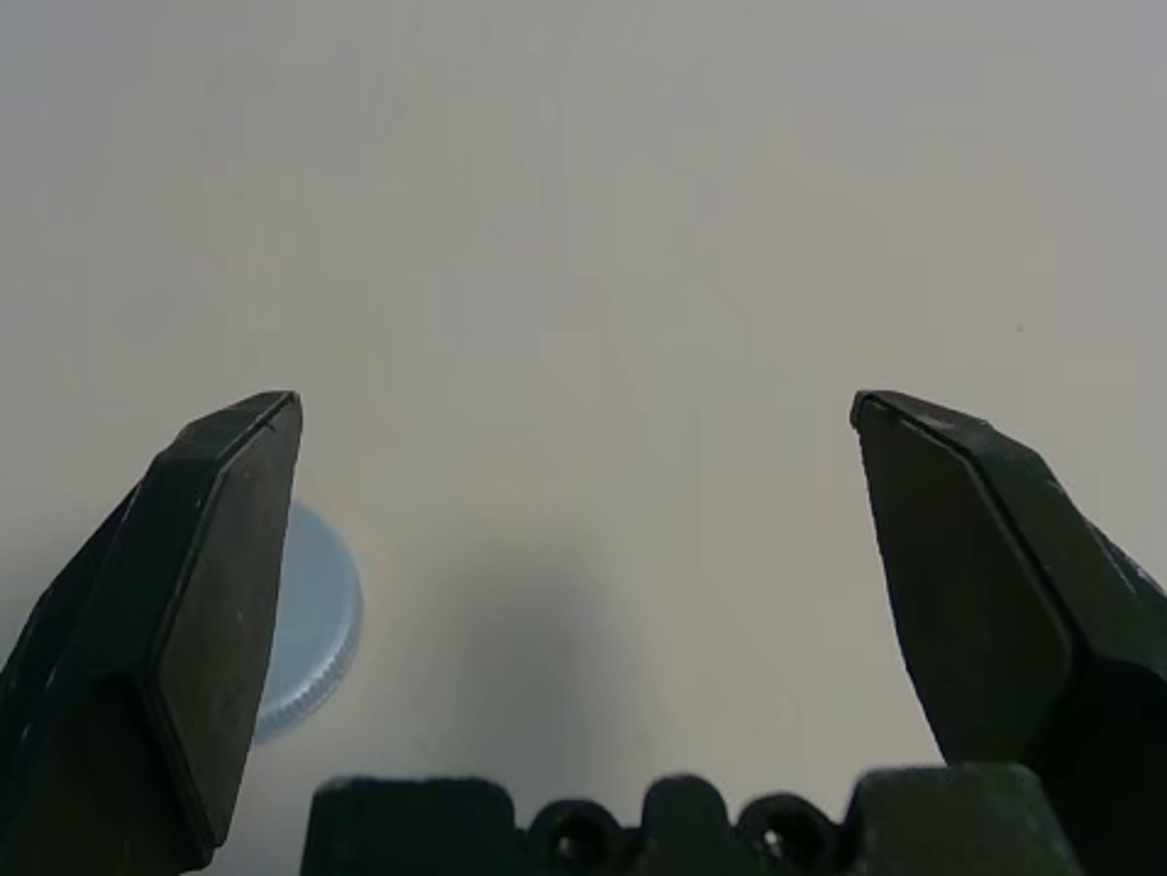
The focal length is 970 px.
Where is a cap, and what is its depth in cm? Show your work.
Pixel: (308, 618)
Opposite edges: (301, 720), (331, 527)
Apparent span = √((331 - 301)² + (720 - 527)²) = 195 px
True span ≈ 3.7 cm
Distance = focal length × true span / apparent span = 970 × 3.7 / 195 = 18.4 cm
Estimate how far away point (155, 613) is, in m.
0.081
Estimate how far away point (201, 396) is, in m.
0.215
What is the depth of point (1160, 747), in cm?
7.3
